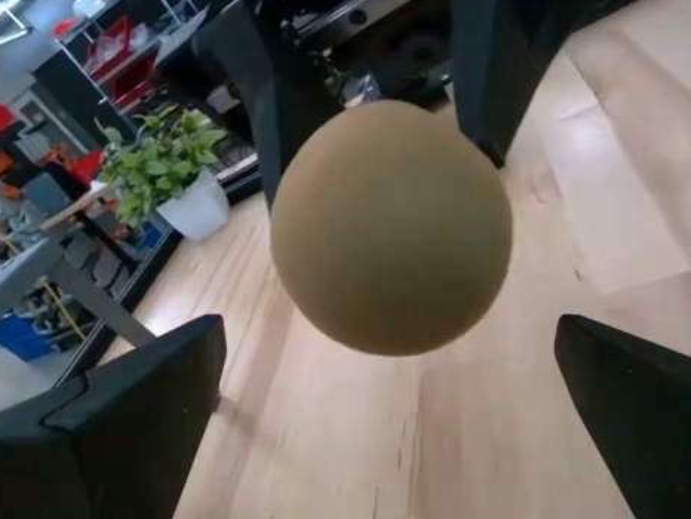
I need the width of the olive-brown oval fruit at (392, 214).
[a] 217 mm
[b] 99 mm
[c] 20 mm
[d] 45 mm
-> [d]
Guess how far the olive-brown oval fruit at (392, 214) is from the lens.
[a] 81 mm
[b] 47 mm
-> [a]
